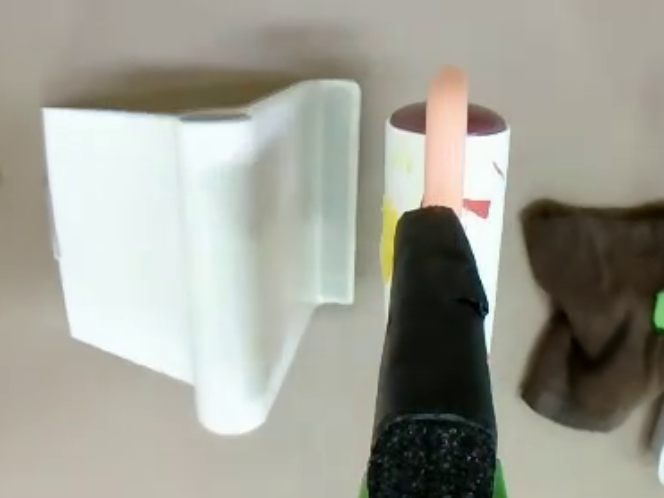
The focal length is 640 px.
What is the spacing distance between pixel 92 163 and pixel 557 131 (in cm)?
25.1

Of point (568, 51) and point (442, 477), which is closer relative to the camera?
point (442, 477)

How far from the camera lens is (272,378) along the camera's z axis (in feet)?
0.776

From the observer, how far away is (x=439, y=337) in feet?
0.377

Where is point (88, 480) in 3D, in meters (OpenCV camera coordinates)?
(-0.131, 0.117, 0.308)

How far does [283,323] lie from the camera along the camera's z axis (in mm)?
252

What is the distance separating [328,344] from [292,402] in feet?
0.123

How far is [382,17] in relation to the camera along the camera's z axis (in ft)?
0.950

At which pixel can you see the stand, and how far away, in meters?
[197, 266], 0.199 meters

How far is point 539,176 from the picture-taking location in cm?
35.8

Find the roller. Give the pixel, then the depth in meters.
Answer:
(450,210), 0.170 meters

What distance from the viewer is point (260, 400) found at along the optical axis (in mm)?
224

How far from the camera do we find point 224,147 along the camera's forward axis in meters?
0.186

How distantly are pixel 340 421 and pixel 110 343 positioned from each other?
5.97 inches

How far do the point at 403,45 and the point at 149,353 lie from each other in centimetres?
18.1

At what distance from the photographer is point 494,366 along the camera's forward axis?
39.7 cm

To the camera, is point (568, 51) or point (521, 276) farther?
point (521, 276)

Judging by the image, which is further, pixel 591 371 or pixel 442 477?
pixel 591 371

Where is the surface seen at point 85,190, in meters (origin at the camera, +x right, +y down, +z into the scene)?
(-0.098, -0.025, 0.244)
